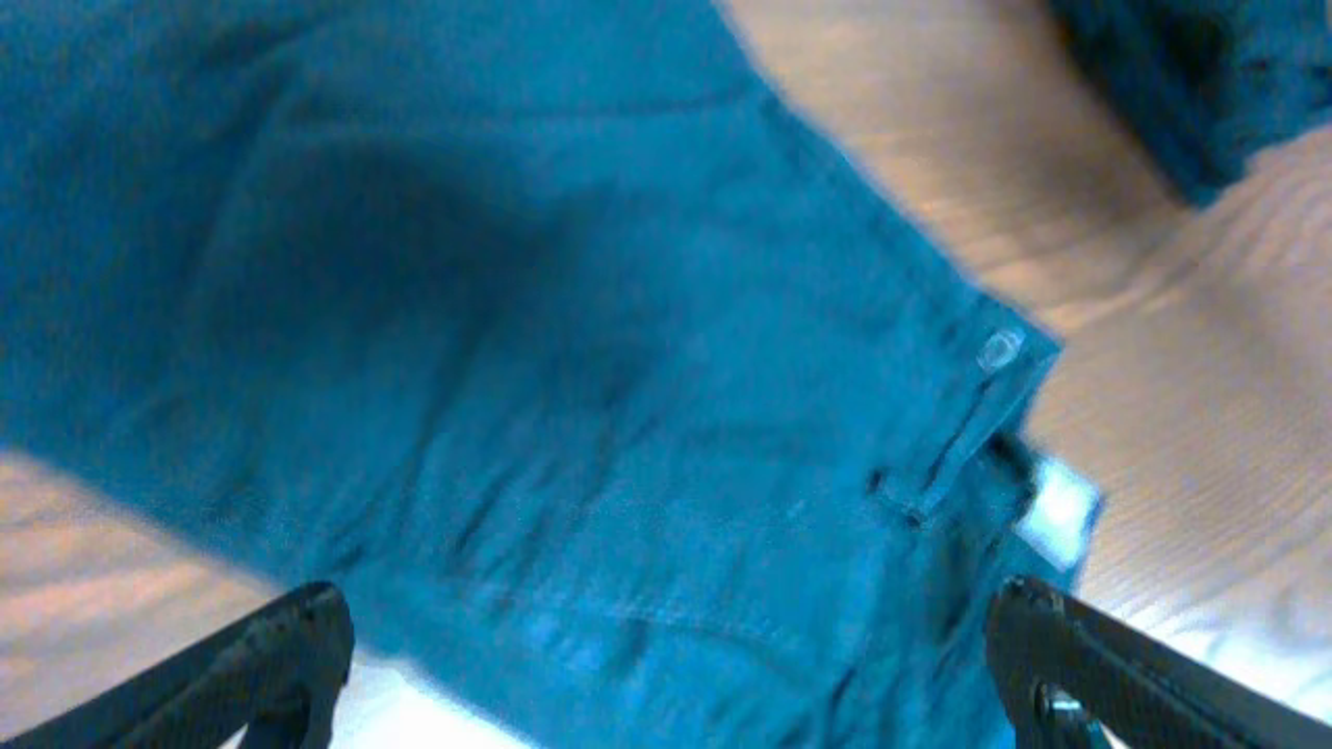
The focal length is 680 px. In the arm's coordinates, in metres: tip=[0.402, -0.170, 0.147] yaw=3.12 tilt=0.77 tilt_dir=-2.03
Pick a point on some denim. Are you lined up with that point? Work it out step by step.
Denim: at (488, 329)
Where the gripper would land if it went straight down: (498, 564)
Offset right in the image ≈ -0.009 m
Offset up in the image ≈ 0.083 m
Image right, in the arm's axes = (cos(yaw), sin(yaw)) = (cos(3.12), sin(3.12)) = (-1.000, 0.022)
Image up, in the arm's axes = (-sin(yaw), cos(yaw)) = (-0.022, -1.000)
Move = offset right · image right + offset up · image up = -0.009 · (-1.000, 0.022) + 0.083 · (-0.022, -1.000) = (0.007, -0.083) m
Goal = tip + move = (0.402, -0.170) + (0.007, -0.083) = (0.409, -0.253) m
Length of the move = √(0.007² + (-0.083)²) = 0.083 m
Lined up (within 0.02 m)? 0.083 ≥ 0.02, so no
